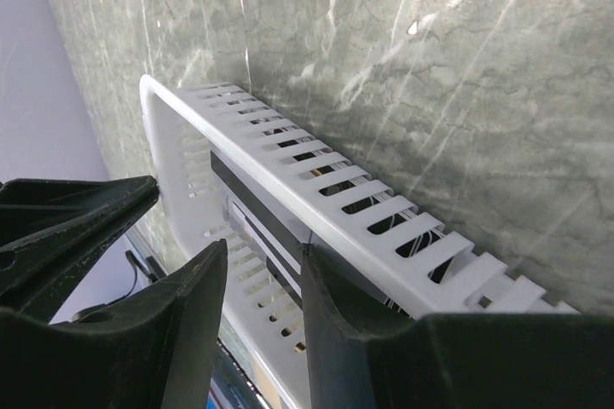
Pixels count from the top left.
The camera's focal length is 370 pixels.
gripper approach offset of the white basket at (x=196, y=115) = 3.2 centimeters
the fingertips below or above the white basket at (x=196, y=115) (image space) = below
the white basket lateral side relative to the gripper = left
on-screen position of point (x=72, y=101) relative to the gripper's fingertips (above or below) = above
